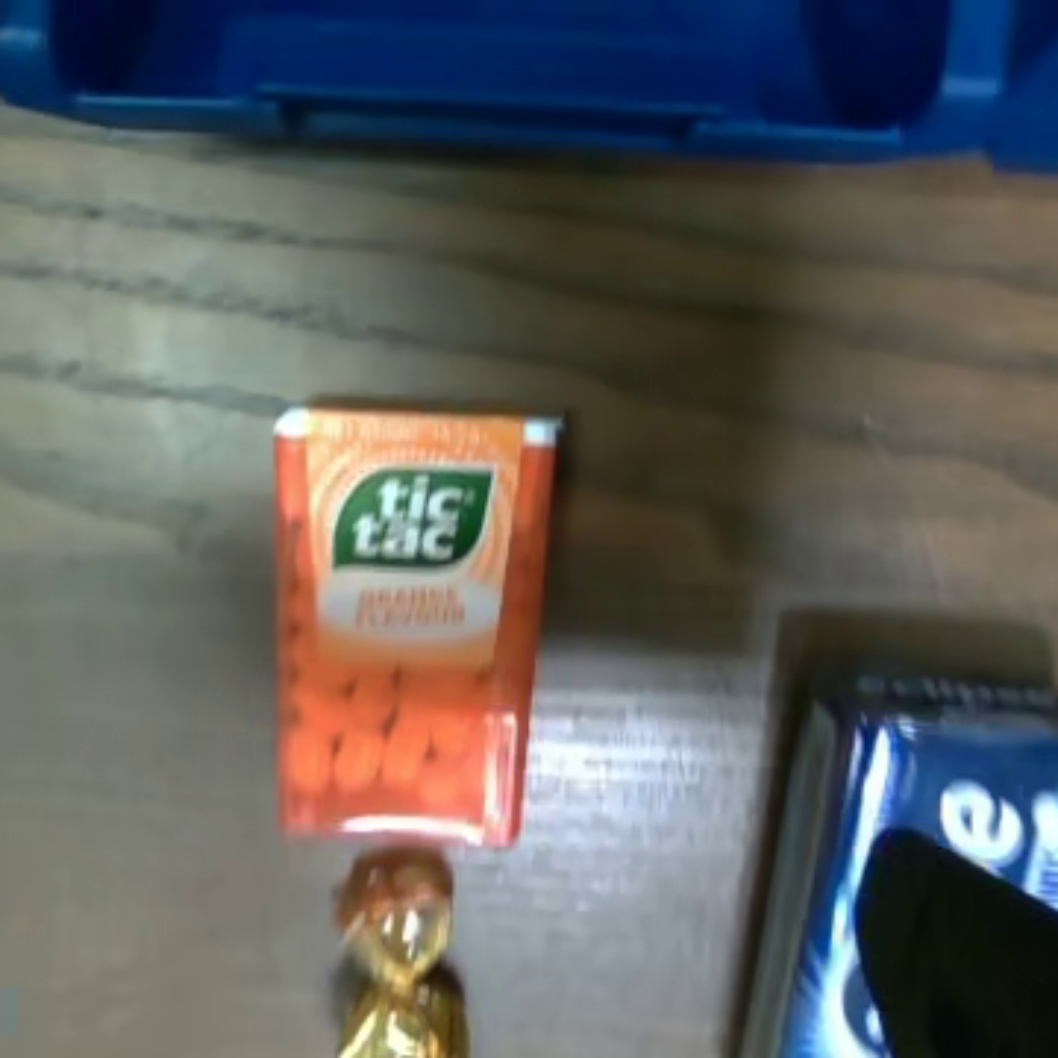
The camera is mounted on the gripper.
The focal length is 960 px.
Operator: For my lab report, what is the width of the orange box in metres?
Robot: It measures about 0.037 m.
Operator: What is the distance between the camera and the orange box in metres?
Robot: Around 0.129 m.
